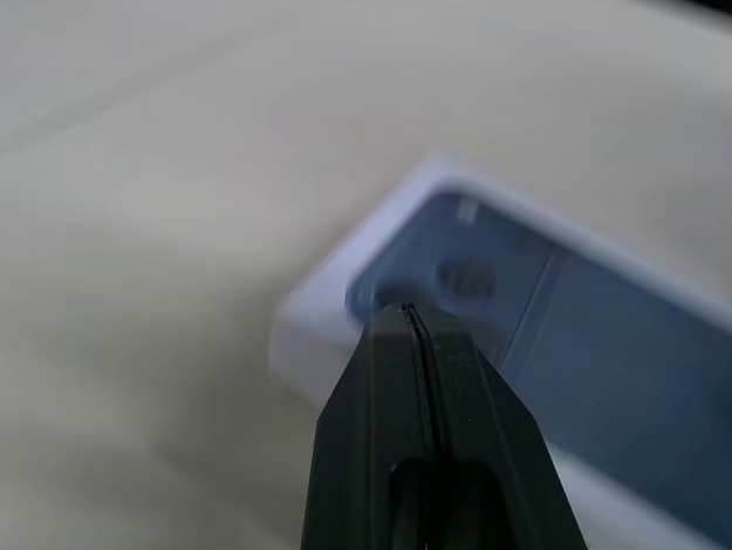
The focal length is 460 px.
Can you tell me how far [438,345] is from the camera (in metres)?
0.071

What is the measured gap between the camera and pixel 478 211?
15.1 centimetres

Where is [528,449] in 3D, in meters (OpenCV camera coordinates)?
(0.021, 0.023, 0.060)

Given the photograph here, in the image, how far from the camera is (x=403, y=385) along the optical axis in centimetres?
6.4

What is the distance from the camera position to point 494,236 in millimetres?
145

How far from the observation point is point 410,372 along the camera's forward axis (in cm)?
6.6

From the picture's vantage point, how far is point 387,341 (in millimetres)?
72

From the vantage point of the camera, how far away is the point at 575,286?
5.42 inches

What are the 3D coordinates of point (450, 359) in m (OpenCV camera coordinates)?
(0.013, 0.013, 0.069)

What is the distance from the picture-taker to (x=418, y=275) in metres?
0.136

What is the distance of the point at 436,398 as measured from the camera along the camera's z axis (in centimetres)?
6.3
